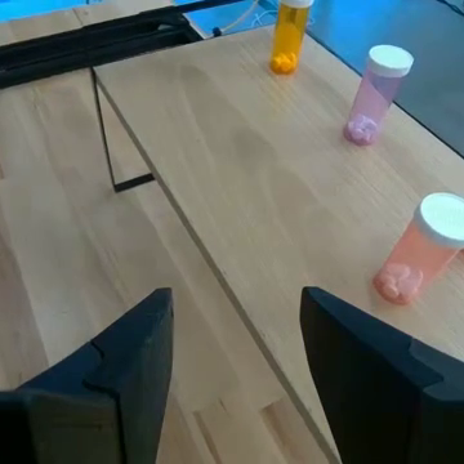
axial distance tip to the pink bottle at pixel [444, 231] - 6.4 centimeters
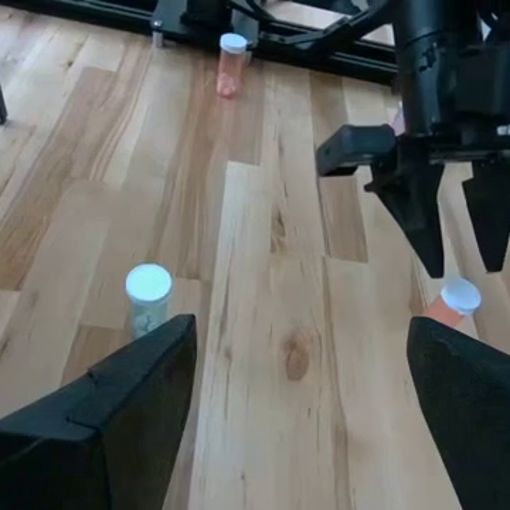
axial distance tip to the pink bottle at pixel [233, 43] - 41.4 centimeters
